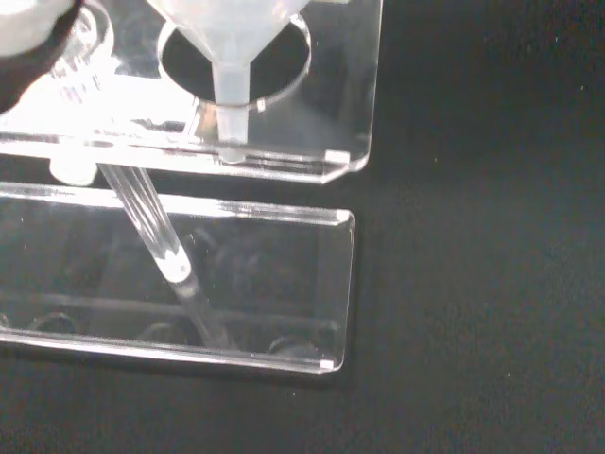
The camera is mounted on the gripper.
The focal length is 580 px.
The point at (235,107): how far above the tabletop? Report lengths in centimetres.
18.4 centimeters

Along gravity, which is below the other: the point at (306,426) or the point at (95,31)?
the point at (306,426)

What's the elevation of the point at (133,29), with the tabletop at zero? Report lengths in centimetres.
17.9 centimeters

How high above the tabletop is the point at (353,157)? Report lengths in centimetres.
17.8 centimeters

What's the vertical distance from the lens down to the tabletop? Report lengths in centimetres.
30.8 centimeters

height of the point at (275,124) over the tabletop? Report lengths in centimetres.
17.8 centimeters

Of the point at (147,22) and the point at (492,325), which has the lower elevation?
the point at (492,325)

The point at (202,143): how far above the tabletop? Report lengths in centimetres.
17.7 centimeters

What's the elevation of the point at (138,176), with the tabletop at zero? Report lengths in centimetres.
10.5 centimeters

